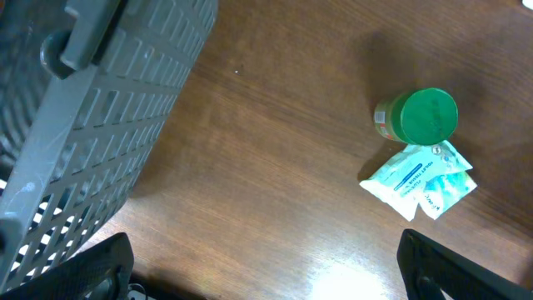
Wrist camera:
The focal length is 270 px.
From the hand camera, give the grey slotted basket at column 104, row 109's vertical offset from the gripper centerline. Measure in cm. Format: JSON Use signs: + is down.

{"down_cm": -1.7}

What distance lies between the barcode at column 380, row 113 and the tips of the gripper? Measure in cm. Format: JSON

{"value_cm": 31.6}

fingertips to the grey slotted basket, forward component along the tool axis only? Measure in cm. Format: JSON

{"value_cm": 10.4}

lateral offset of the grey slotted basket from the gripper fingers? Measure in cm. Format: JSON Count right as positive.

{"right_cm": -11.0}

